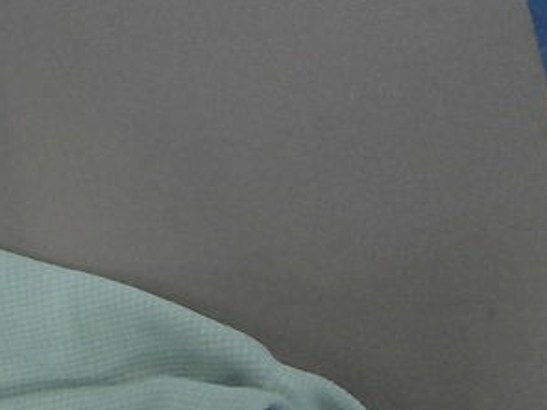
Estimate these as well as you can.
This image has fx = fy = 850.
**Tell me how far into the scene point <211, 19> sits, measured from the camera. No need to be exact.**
Approx. 25 cm.

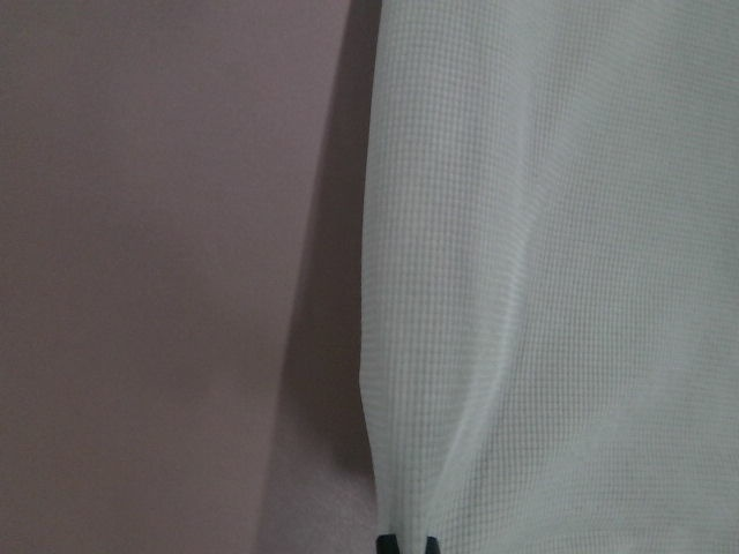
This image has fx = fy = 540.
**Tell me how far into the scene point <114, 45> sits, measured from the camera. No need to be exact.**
Approx. 18 cm.

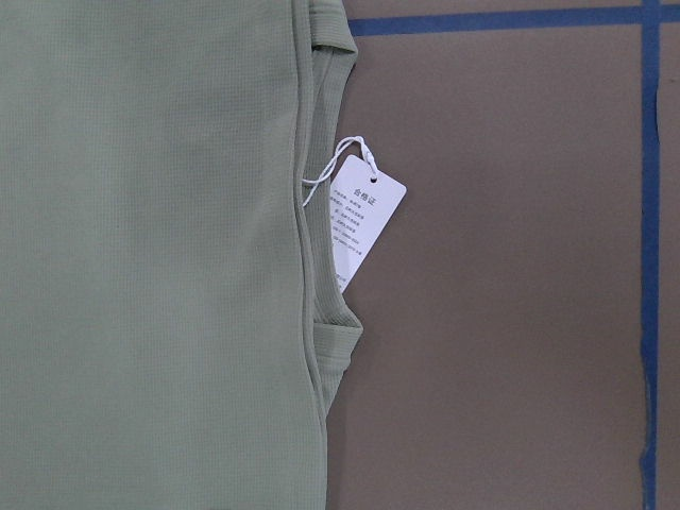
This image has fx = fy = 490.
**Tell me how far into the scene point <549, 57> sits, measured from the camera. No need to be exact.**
Approx. 28 cm.

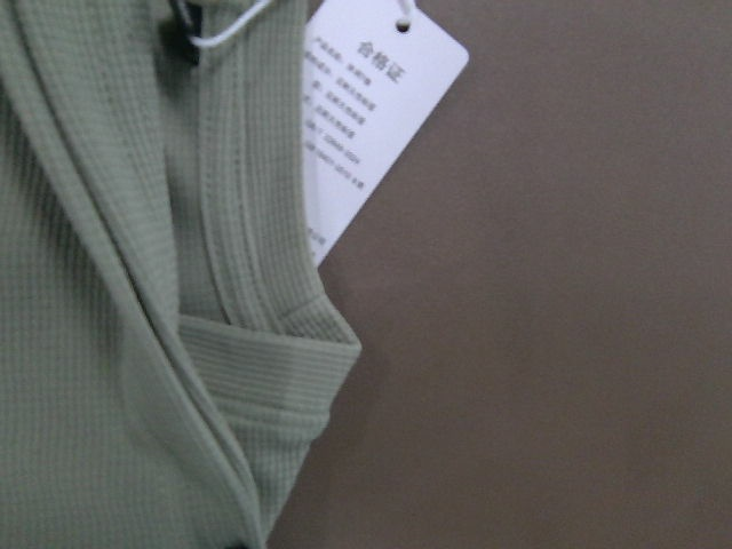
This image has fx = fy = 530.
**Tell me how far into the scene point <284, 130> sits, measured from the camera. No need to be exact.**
Approx. 14 cm.

